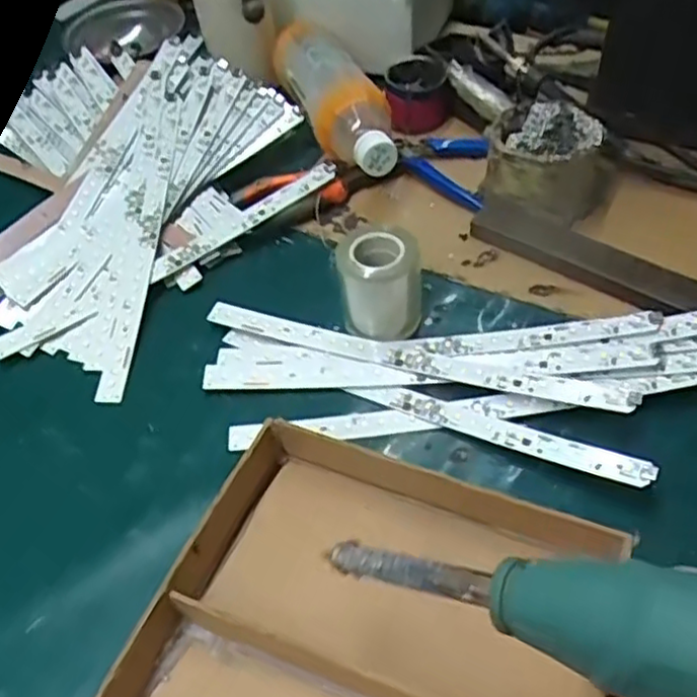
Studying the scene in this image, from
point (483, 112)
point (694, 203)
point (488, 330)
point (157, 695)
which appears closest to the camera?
point (157, 695)

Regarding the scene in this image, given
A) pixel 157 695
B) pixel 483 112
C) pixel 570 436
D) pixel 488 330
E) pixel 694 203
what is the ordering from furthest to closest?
1. pixel 483 112
2. pixel 694 203
3. pixel 488 330
4. pixel 570 436
5. pixel 157 695

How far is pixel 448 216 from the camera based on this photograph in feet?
1.811

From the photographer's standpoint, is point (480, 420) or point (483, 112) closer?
point (480, 420)

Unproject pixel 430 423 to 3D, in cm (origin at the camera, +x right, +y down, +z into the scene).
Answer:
(5.0, 4.6, 42.7)

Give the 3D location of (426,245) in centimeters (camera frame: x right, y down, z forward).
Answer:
(5.8, -7.7, 52.7)

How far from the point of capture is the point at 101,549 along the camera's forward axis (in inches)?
15.29

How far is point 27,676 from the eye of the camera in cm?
35.3

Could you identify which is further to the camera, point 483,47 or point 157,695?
point 483,47

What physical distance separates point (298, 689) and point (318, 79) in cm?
45.9

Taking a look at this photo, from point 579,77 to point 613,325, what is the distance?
25.7 cm

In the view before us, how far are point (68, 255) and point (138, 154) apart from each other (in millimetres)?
107

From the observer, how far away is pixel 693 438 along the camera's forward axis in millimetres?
397

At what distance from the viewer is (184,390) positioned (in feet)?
1.517

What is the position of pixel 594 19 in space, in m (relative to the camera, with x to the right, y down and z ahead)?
(0.203, -0.272, 0.579)

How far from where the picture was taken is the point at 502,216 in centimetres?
52.1

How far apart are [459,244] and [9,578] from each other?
1.209 ft

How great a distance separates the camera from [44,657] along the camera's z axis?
1.178 feet

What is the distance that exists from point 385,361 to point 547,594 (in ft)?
0.774

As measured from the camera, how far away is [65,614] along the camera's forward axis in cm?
37.2

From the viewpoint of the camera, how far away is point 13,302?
1.681 ft

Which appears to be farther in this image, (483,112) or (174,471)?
(483,112)

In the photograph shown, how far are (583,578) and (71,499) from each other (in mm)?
302
